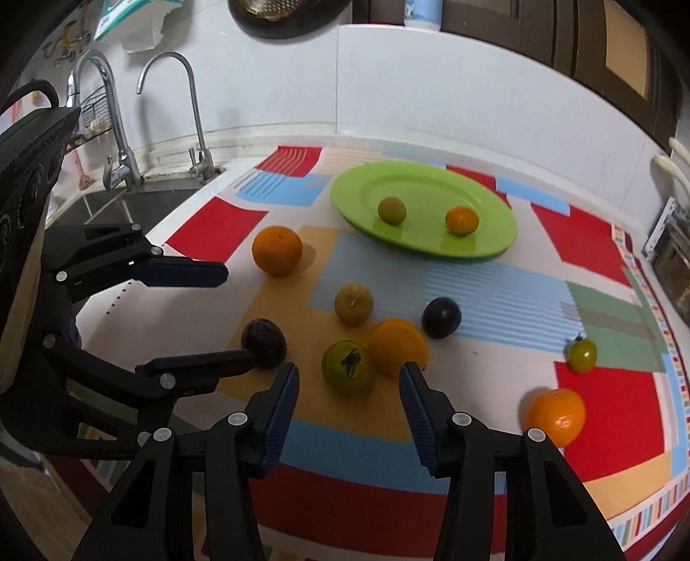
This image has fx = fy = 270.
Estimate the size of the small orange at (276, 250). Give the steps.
Physical size: about 3.8 cm
Edge pixels: (262, 270), (291, 230)
Size in the image = sqrt((291 - 262)^2 + (270 - 230)^2) = 49 px
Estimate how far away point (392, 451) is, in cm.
12.4
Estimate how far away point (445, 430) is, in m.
0.072
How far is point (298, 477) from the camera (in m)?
0.112
